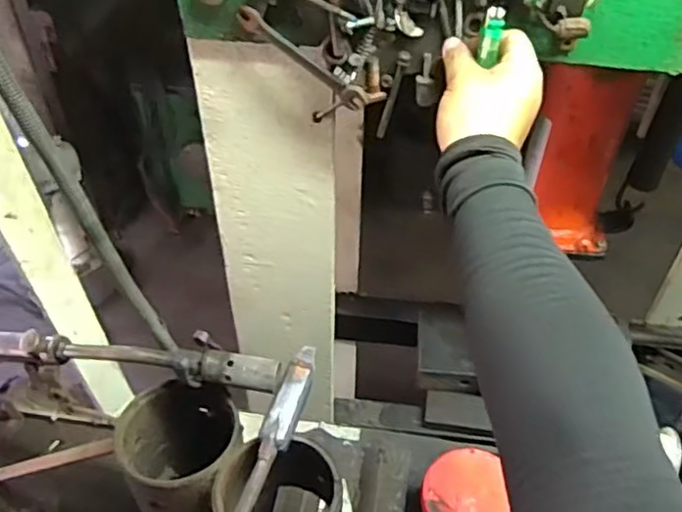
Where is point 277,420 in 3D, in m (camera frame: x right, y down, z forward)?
(-0.044, 0.117, 0.446)

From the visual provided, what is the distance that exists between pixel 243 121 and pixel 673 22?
14.50 inches

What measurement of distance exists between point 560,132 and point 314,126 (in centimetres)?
28.0

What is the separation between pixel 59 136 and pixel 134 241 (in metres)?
0.499

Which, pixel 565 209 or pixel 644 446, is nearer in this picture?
pixel 644 446

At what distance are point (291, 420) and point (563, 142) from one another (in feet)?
1.458

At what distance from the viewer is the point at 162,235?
2352 mm

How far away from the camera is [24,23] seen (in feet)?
5.637

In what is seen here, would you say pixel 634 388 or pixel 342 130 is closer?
pixel 634 388

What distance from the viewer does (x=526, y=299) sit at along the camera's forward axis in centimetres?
34.8

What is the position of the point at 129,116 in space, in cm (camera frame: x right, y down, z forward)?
(-68.3, -44.8, 213.7)

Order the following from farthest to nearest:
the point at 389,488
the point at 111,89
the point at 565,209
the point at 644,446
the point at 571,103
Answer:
the point at 111,89 > the point at 565,209 > the point at 571,103 > the point at 389,488 > the point at 644,446

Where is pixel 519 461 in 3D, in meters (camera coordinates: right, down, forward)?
(0.094, 0.108, 0.323)

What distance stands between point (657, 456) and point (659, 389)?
86.7 centimetres

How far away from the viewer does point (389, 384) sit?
1.516 meters

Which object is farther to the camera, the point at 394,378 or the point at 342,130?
the point at 394,378

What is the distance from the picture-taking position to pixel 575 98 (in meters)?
0.666

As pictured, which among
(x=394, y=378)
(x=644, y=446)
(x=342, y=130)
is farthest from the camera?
(x=394, y=378)

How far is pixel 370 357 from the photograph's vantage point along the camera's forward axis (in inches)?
59.93

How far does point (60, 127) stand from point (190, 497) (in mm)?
1756

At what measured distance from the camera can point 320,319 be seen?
790mm

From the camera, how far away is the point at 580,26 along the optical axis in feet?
1.575

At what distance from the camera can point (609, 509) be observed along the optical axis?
0.881ft
